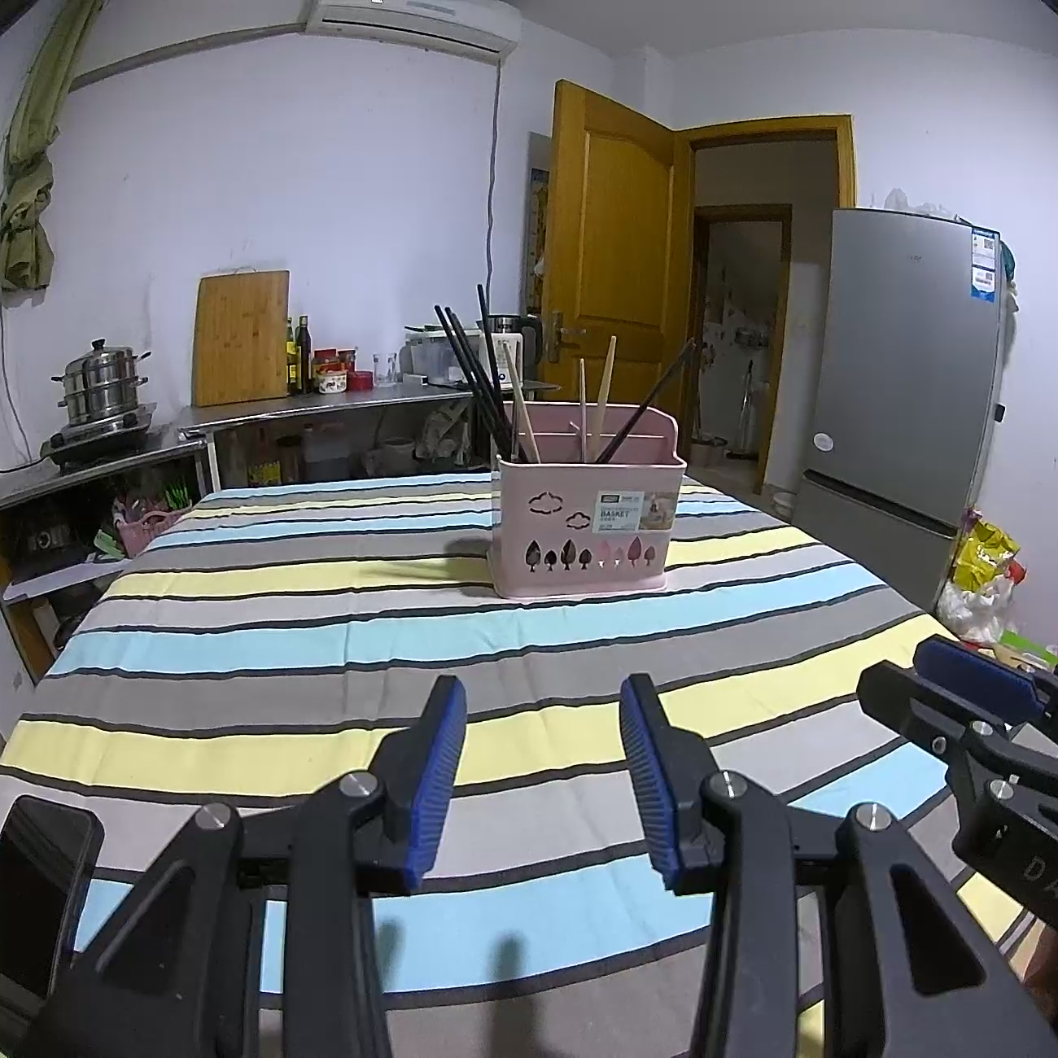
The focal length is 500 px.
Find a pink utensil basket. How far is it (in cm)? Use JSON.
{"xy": [576, 526], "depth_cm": 37.8}
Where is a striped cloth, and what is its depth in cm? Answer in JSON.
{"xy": [246, 666], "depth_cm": 28.2}
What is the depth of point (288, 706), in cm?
25.7
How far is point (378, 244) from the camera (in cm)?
145.4
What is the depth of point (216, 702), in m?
0.25
